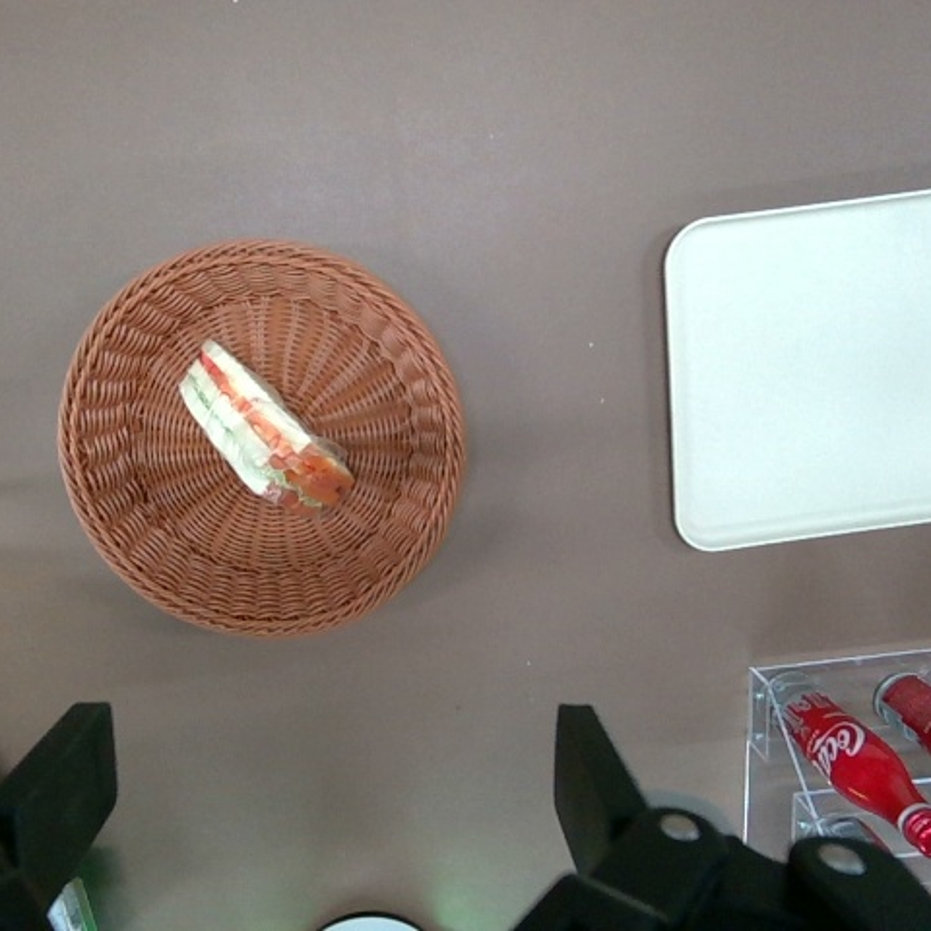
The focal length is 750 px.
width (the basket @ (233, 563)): 0.289m.
